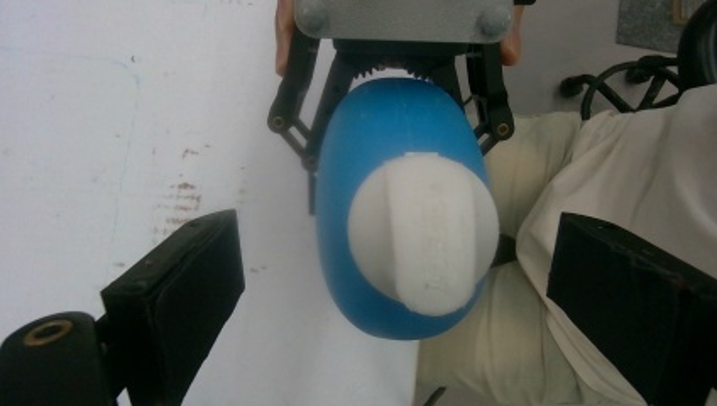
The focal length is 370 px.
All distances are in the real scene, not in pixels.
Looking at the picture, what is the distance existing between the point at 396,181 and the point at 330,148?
4.1 cm

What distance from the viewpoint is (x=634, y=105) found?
1104mm

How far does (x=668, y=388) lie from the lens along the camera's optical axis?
0.065 meters

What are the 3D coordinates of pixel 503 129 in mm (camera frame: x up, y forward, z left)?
(32, 158, -62)

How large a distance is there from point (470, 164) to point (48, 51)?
1.504 ft

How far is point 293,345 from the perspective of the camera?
0.341 meters

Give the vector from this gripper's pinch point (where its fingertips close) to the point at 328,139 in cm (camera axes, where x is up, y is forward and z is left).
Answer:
(2.8, 0.3, 1.9)

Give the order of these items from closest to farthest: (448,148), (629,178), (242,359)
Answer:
(448,148) → (242,359) → (629,178)

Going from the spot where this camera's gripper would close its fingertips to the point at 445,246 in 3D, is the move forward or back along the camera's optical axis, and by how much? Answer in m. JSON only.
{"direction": "back", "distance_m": 0.044}

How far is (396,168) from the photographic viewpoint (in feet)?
0.255

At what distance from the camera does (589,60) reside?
112.7 cm

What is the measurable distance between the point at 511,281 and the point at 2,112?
1.983 ft

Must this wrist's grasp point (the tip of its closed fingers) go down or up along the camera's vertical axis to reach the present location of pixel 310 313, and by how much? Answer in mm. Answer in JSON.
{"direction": "down", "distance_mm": 96}

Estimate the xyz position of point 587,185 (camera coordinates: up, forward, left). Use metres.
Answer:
(0.022, 0.437, -0.274)

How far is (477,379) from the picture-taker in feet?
1.516

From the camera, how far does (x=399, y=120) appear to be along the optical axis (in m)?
0.101

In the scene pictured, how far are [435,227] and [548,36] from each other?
1312mm

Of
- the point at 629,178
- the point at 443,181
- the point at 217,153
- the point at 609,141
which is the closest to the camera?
the point at 443,181

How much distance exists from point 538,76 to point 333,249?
1.221 meters

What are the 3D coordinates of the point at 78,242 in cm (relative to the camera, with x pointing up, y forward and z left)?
(-3.7, 34.6, 26.7)

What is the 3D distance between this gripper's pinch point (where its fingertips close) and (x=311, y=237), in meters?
0.247

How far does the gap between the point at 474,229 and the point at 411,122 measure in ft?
0.132

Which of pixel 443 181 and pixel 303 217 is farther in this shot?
pixel 303 217

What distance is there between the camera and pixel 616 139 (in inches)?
18.30

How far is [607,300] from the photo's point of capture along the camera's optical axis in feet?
0.252

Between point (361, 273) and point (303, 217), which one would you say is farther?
point (303, 217)

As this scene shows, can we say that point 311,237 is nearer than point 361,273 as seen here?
No
